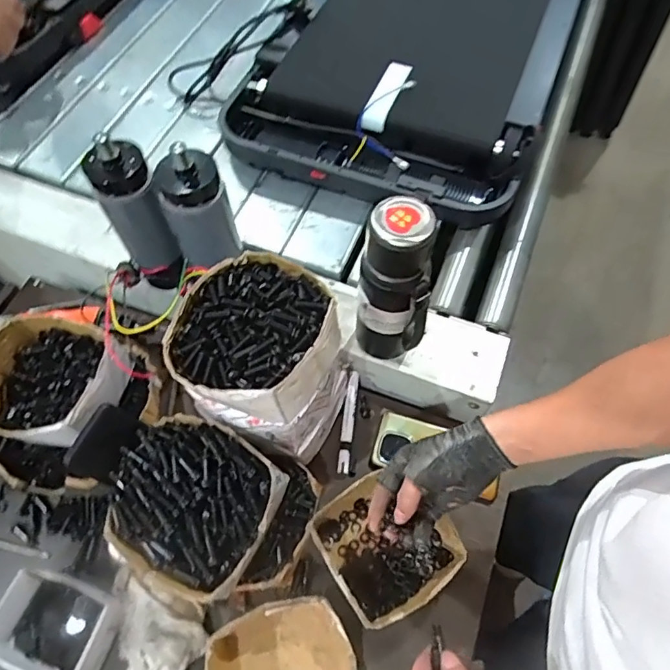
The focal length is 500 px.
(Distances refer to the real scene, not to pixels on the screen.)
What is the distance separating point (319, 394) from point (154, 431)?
17.9 centimetres

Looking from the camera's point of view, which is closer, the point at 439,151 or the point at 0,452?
the point at 0,452

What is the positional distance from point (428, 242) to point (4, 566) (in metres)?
0.64

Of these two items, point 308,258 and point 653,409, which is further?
point 308,258

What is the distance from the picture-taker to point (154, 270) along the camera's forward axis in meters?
0.67

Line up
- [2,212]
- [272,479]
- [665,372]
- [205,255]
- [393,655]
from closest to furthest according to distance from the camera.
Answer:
[665,372] → [272,479] → [393,655] → [205,255] → [2,212]

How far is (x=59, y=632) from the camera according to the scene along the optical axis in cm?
57.9

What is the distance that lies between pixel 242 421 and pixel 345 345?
0.625 ft

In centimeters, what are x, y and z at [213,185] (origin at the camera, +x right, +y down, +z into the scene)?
(-13.7, -16.8, 56.4)

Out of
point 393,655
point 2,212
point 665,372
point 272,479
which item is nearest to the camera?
point 665,372

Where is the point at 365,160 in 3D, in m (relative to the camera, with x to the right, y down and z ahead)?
(0.048, -0.280, 0.803)

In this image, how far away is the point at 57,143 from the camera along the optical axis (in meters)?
0.88

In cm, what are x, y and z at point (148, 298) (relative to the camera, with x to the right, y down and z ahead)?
(-31.7, -6.2, 85.2)

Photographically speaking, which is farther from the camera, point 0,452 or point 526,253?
point 526,253

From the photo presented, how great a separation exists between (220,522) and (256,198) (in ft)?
1.69

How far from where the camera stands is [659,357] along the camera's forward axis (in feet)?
1.30

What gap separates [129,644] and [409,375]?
449 mm

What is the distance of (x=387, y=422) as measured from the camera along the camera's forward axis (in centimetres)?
68.6

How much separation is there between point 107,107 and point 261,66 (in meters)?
0.30

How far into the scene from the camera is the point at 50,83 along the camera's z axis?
36.61 inches

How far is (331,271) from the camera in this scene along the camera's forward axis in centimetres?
73.9

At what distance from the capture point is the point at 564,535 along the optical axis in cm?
55.0

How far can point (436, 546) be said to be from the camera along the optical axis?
2.014ft
